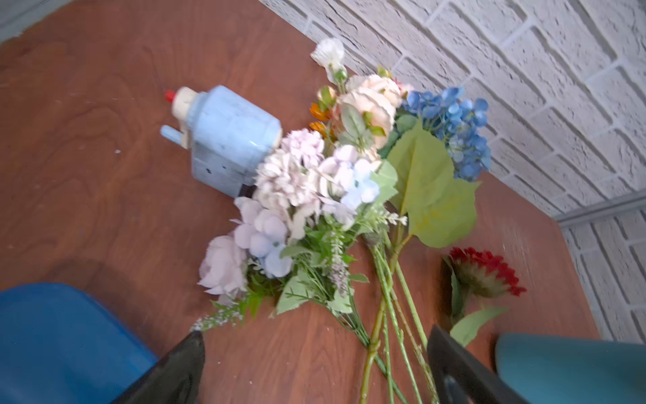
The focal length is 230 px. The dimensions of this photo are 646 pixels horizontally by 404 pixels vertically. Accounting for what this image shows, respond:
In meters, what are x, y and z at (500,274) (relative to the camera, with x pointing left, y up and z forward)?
(-0.257, -0.083, 0.317)

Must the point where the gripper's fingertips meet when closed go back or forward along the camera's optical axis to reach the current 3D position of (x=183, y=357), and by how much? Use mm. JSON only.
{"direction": "back", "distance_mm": 17}

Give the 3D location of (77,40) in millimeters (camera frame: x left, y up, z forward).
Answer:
(242, 161, 228)

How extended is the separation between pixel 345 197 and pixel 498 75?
47.1cm

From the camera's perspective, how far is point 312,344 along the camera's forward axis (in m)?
0.23

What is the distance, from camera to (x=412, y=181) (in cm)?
32.6

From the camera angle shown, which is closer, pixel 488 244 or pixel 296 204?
pixel 296 204

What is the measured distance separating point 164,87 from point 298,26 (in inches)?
11.68

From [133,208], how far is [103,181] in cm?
3.3

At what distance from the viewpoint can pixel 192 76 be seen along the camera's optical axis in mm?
276

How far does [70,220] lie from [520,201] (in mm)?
864

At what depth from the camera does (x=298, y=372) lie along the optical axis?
0.702 feet

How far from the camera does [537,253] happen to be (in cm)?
54.9

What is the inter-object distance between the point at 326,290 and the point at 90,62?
317 millimetres

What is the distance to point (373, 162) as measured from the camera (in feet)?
0.67

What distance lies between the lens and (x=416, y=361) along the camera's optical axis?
0.28m

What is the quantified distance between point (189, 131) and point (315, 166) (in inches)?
4.63

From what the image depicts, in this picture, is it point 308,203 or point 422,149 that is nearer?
point 308,203

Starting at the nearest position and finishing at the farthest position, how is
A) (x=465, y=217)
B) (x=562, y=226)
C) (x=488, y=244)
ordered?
1. (x=465, y=217)
2. (x=488, y=244)
3. (x=562, y=226)

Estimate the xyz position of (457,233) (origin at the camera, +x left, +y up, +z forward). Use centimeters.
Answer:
(-19.4, -3.0, 31.2)

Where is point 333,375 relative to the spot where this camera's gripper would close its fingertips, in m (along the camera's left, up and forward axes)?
(-0.018, -0.104, 0.134)

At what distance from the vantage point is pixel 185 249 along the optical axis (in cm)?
20.6

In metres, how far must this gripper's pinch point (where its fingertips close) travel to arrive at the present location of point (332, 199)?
0.12

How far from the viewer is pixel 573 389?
266 mm

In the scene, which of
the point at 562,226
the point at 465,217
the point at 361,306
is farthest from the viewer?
the point at 562,226

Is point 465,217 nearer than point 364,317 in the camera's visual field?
No

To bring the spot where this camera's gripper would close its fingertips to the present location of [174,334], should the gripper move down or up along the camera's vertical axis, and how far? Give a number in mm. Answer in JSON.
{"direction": "down", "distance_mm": 41}
